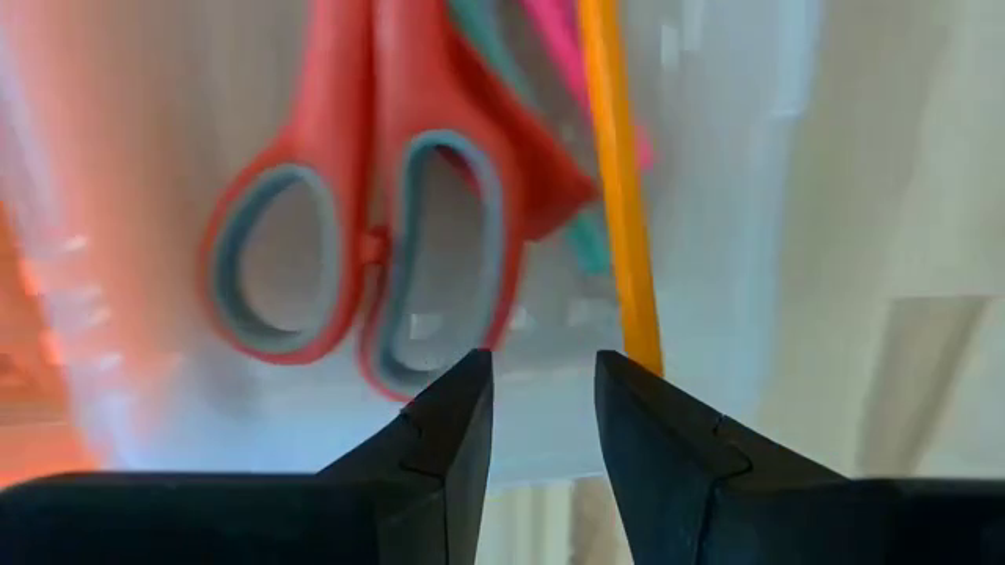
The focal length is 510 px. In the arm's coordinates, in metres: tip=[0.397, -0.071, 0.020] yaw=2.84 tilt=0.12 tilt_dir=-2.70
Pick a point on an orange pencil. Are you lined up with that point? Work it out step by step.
Orange pencil: at (616, 173)
Spot straight below the gripper: (533, 327)
Offset right in the image: about 0.013 m
Offset up in the image: about 0.042 m
Image right, in the arm's axes = (cos(yaw), sin(yaw)) = (cos(2.84), sin(2.84)) = (-0.955, 0.297)
Image up, in the arm's axes = (-sin(yaw), cos(yaw)) = (-0.297, -0.955)
Move = offset right * image right + offset up * image up = 0.013 * (-0.955, 0.297) + 0.042 * (-0.297, -0.955) = (-0.025, -0.036) m
Target = tip + move = (0.397, -0.071) + (-0.025, -0.036) = (0.372, -0.107) m
Distance to move = sqrt((-0.025)^2 + (-0.036)^2) = 0.044 m
Lined up (within 0.02 m)? 0.044 >= 0.02, so no
